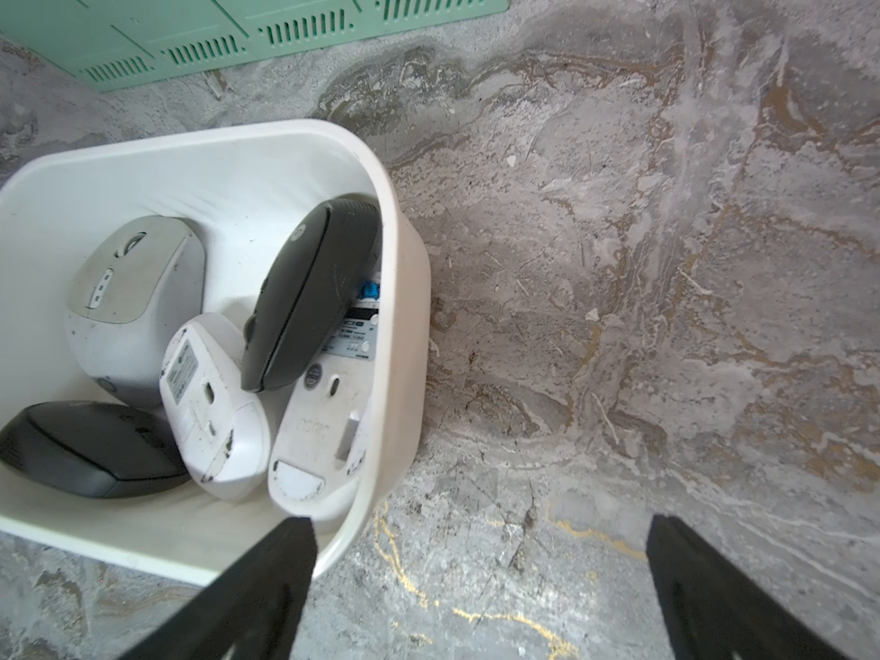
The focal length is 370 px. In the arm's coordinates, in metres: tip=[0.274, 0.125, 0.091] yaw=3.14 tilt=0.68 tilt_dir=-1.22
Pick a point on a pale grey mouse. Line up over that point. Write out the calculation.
Pale grey mouse: pixel (131, 296)
Where the gripper would land: (532, 472)
Offset right in the picture ≈ -0.213 m
Offset up in the picture ≈ 0.080 m
Picture right, in the arm's axes = (cos(yaw), sin(yaw)) = (cos(3.14), sin(3.14)) = (-1.000, 0.002)
Picture up, in the arm's axes = (-sin(yaw), cos(yaw)) = (-0.002, -1.000)
Move = offset right × picture right + offset up × picture up = -0.213 × (-1.000, 0.002) + 0.080 × (-0.002, -1.000) = (0.213, -0.080) m
Target = tip + move = (0.274, 0.125) + (0.213, -0.080) = (0.487, 0.045) m
Distance to move = √(0.213² + (-0.080)²) = 0.228 m
Lined up before the move (within 0.02 m)? 0.228 ≥ 0.02, so no
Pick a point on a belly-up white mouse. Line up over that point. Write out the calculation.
Belly-up white mouse: pixel (327, 434)
Where the gripper would land: (532, 472)
Offset right in the picture ≈ -0.080 m
Offset up in the picture ≈ 0.017 m
Picture right, in the arm's axes = (cos(yaw), sin(yaw)) = (cos(3.14), sin(3.14)) = (-1.000, 0.002)
Picture up, in the arm's axes = (-sin(yaw), cos(yaw)) = (-0.002, -1.000)
Move = offset right × picture right + offset up × picture up = -0.080 × (-1.000, 0.002) + 0.017 × (-0.002, -1.000) = (0.080, -0.017) m
Target = tip + move = (0.274, 0.125) + (0.080, -0.017) = (0.354, 0.108) m
Distance to move = √(0.080² + (-0.017)²) = 0.082 m
Lined up before the move (within 0.02 m)? 0.082 ≥ 0.02, so no
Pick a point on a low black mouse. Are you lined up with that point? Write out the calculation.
Low black mouse: pixel (86, 449)
Where the gripper would land: (532, 472)
Offset right in the picture ≈ -0.199 m
Offset up in the picture ≈ 0.007 m
Picture right, in the arm's axes = (cos(yaw), sin(yaw)) = (cos(3.14), sin(3.14)) = (-1.000, 0.002)
Picture up, in the arm's axes = (-sin(yaw), cos(yaw)) = (-0.002, -1.000)
Move = offset right × picture right + offset up × picture up = -0.199 × (-1.000, 0.002) + 0.007 × (-0.002, -1.000) = (0.199, -0.007) m
Target = tip + move = (0.274, 0.125) + (0.199, -0.007) = (0.473, 0.118) m
Distance to move = √(0.199² + (-0.007)²) = 0.199 m
Lined up (within 0.02 m)? 0.199 ≥ 0.02, so no
